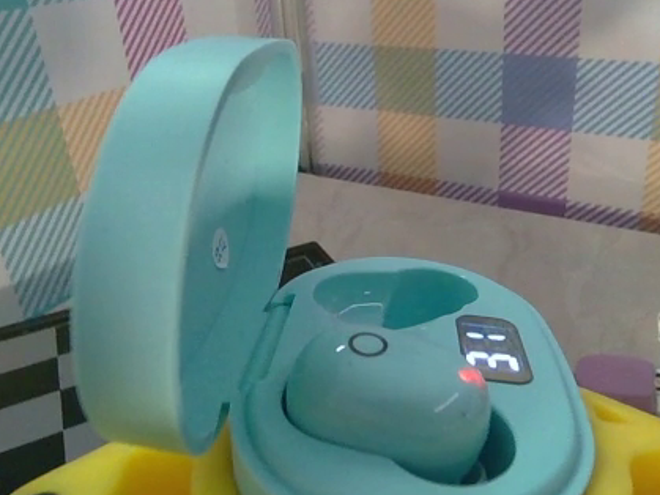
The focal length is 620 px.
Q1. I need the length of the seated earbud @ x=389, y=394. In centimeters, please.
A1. 2.1 cm

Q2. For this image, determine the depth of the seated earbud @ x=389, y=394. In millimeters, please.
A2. 60 mm

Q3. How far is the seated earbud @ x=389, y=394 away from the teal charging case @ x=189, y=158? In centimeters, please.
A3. 2.9 cm

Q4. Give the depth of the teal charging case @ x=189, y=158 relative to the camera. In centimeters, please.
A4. 5.1 cm

